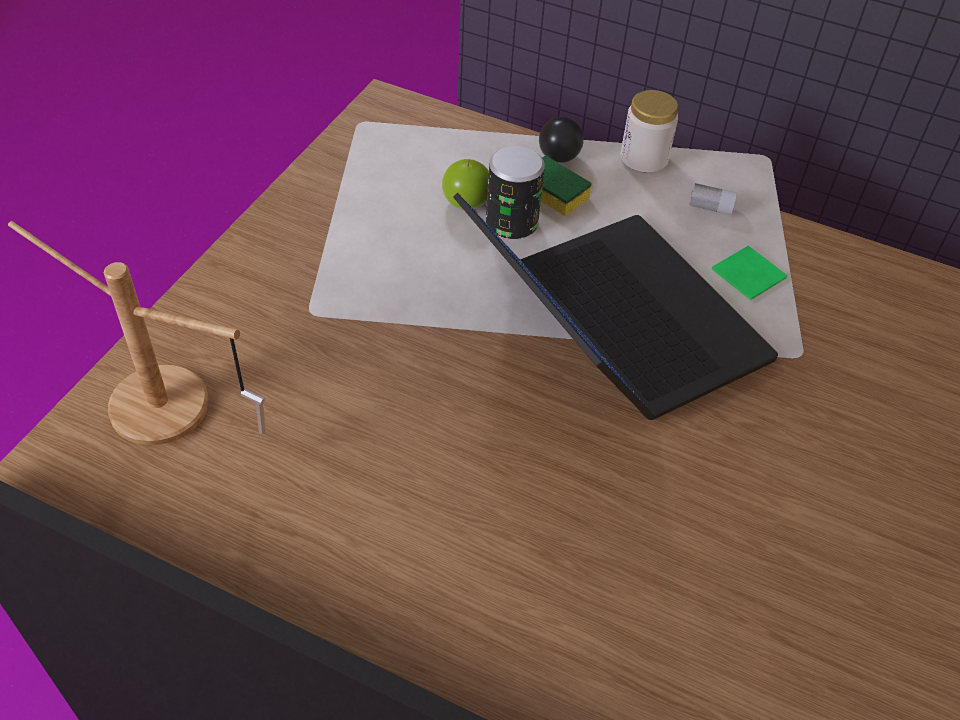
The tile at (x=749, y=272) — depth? approximately 138 cm
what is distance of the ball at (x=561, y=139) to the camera approximately 148 cm
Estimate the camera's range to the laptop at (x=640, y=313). approximately 131 cm
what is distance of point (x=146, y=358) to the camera approximately 112 cm
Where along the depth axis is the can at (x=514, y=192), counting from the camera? approximately 134 cm
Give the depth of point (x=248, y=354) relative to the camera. approximately 126 cm
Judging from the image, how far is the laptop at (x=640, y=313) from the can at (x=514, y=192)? approximately 23 cm
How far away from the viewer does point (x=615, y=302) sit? approximately 132 cm
